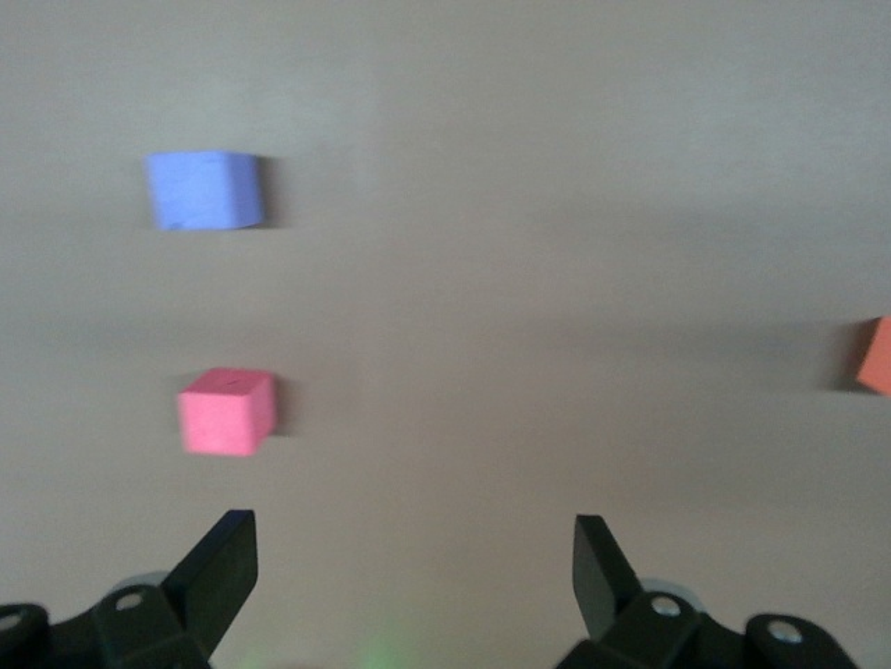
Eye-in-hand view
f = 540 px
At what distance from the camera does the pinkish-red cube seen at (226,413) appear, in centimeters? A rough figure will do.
48 cm
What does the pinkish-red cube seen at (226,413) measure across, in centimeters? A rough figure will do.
9 cm
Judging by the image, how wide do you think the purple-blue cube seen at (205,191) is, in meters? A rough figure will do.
0.06 m
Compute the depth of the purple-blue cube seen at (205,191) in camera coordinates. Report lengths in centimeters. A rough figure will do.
42 cm
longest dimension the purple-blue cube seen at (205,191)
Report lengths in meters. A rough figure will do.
0.09 m
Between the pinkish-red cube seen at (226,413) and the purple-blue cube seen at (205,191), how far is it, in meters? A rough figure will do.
0.19 m
